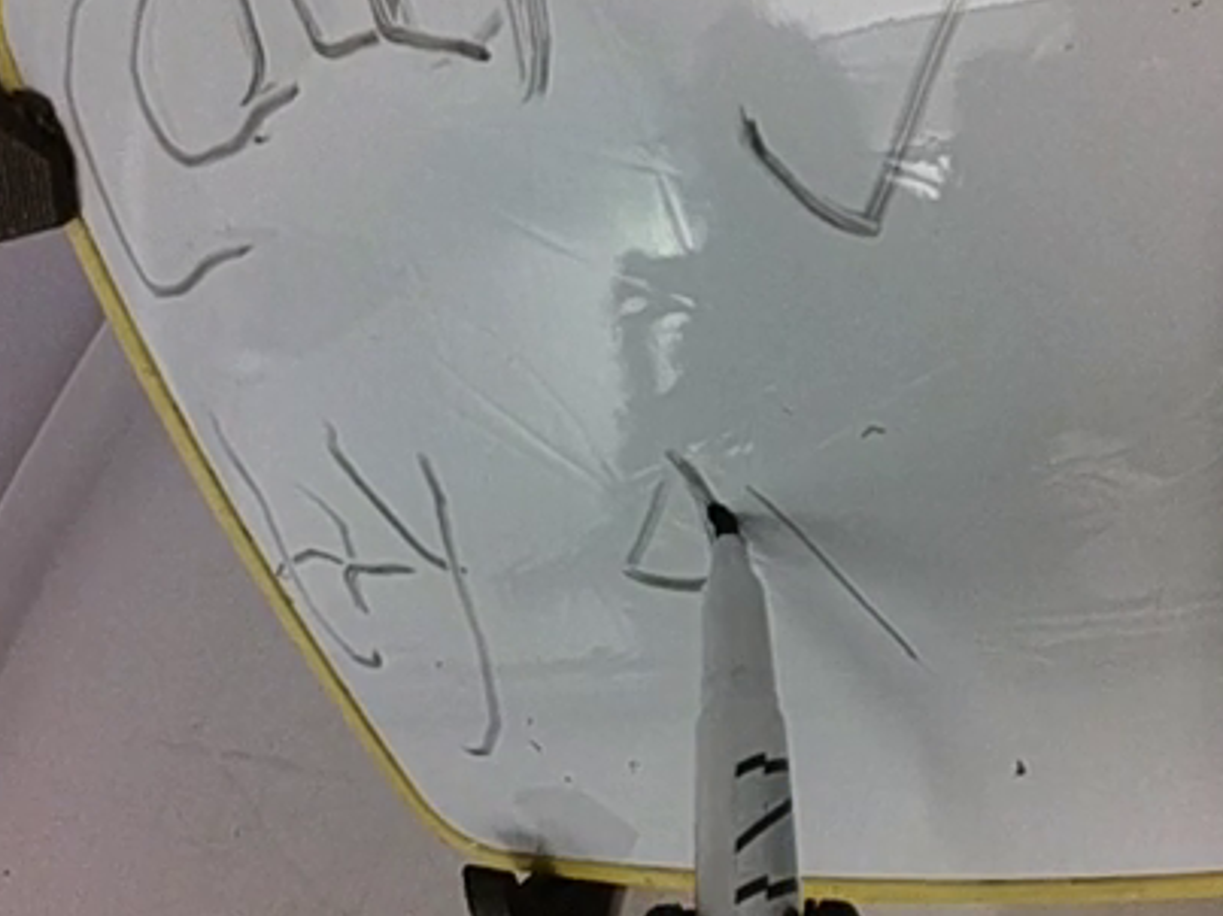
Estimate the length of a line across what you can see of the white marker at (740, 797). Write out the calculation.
Actual size ≈ 1.0 cm
Opposite edges: (696, 799), (793, 795)
Apparent size = √((793 - 696)² + (799 - 795)²) = 97 px
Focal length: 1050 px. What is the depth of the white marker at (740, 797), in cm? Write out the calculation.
Depth = focal length · actual size / apparent size = 1050 · 1.0 / 97 = 10.8 cm
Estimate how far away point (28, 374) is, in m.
0.573
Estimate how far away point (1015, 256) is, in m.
0.109
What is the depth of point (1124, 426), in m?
0.114
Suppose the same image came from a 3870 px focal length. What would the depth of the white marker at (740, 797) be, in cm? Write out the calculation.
Depth = focal length · actual size / apparent size = 3870 · 1.0 / 97 = 39.9 cm
